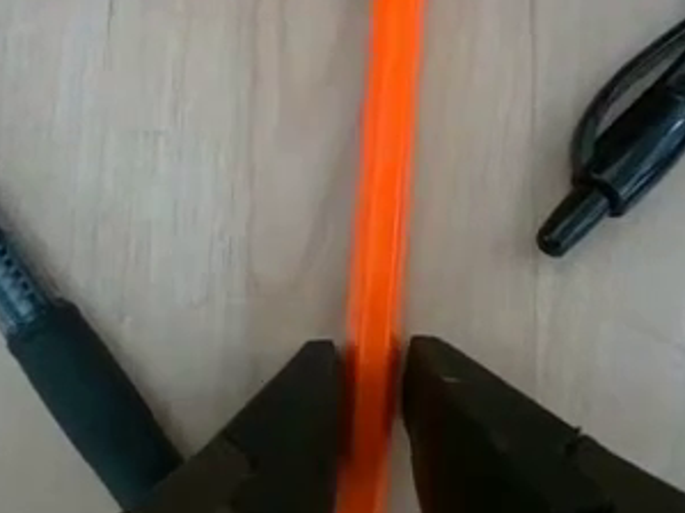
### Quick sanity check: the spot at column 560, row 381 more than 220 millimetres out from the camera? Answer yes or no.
no

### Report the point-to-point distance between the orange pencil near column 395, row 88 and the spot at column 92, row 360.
49 millimetres

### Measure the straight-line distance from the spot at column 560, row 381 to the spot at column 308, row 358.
31 millimetres

